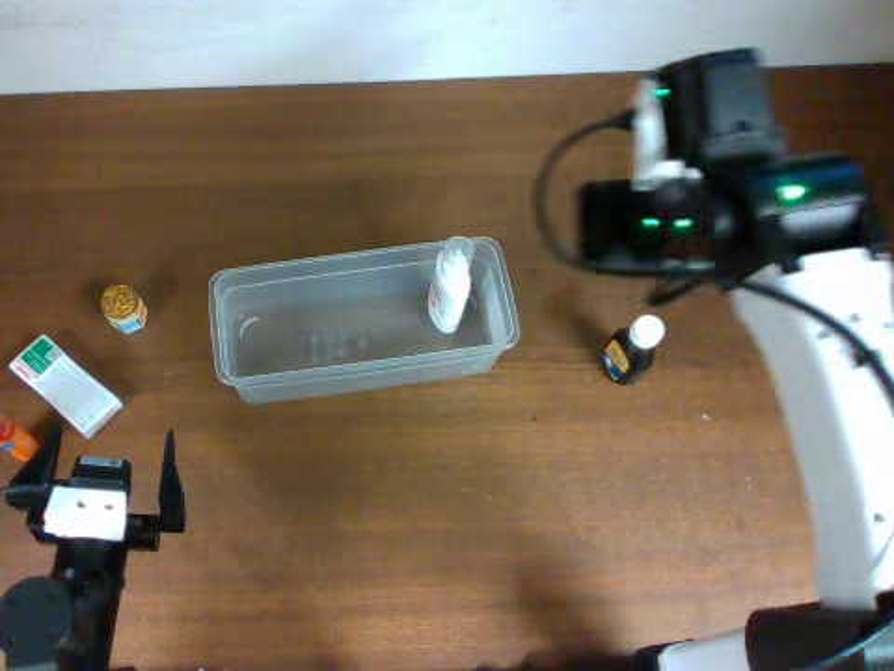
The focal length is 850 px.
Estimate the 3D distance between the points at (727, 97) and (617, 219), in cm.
14.2
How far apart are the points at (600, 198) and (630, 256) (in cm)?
4.8
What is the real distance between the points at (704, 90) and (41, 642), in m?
0.56
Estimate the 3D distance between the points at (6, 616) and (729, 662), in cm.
49.4
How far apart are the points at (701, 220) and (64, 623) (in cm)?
48.6
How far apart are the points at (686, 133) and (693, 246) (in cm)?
8.4
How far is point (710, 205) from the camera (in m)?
0.46
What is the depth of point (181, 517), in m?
0.72
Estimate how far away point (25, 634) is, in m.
0.58
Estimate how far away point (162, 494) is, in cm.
70.6
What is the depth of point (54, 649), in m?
0.58
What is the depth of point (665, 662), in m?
0.67
